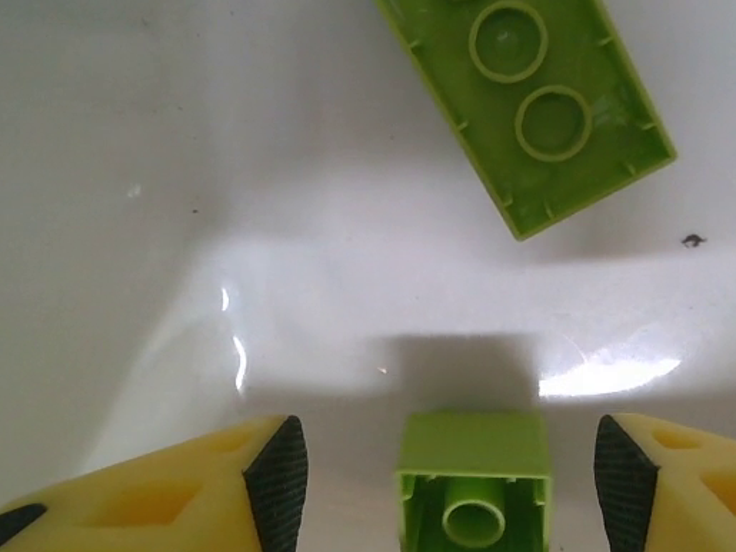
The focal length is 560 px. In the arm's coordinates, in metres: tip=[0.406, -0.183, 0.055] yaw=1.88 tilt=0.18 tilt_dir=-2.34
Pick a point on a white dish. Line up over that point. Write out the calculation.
White dish: pixel (122, 109)
Going straight down, the gripper lands at: (461, 345)
Offset right in the image ≈ -0.073 m
Offset up in the image ≈ 0.054 m
Image right, in the arm's axes = (cos(yaw), sin(yaw)) = (cos(1.88), sin(1.88)) = (-0.304, 0.953)
Image up, in the arm's axes = (-sin(yaw), cos(yaw)) = (-0.953, -0.304)
Move = offset right × image right + offset up × image up = -0.073 × (-0.304, 0.953) + 0.054 × (-0.953, -0.304) = (-0.029, -0.086) m
Goal = tip + move = (0.406, -0.183) + (-0.029, -0.086) = (0.377, -0.269) m
Distance to move = √((-0.029)² + (-0.086)²) = 0.091 m
Lined up before moving (within 0.02 m)? 0.091 ≥ 0.02, so no
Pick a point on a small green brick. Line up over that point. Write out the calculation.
Small green brick: pixel (473, 496)
Going straight down, the gripper lands at: (461, 345)
Offset right in the image ≈ 0.003 m
Offset up in the image ≈ -0.023 m
Image right, in the arm's axes = (cos(yaw), sin(yaw)) = (cos(1.88), sin(1.88)) = (-0.304, 0.953)
Image up, in the arm's axes = (-sin(yaw), cos(yaw)) = (-0.953, -0.304)
Move = offset right × image right + offset up × image up = 0.003 × (-0.304, 0.953) + (-0.023) × (-0.953, -0.304) = (0.021, 0.010) m
Goal = tip + move = (0.406, -0.183) + (0.021, 0.010) = (0.427, -0.173) m
Distance to move = √(0.021² + 0.010²) = 0.023 m
Lined up before moving (within 0.02 m)? 0.023 ≥ 0.02, so no
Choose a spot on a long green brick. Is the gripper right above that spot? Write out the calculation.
Long green brick: pixel (502, 53)
Going straight down, the gripper lands at: (461, 345)
Offset right in the image ≈ 0.008 m
Offset up in the image ≈ 0.062 m
Image right, in the arm's axes = (cos(yaw), sin(yaw)) = (cos(1.88), sin(1.88)) = (-0.304, 0.953)
Image up, in the arm's axes = (-sin(yaw), cos(yaw)) = (-0.953, -0.304)
Move = offset right × image right + offset up × image up = 0.008 × (-0.304, 0.953) + 0.062 × (-0.953, -0.304) = (-0.062, -0.011) m
Goal = tip + move = (0.406, -0.183) + (-0.062, -0.011) = (0.344, -0.194) m
Distance to move = √((-0.062)² + (-0.011)²) = 0.063 m
Lined up (within 0.02 m)? 0.063 ≥ 0.02, so no
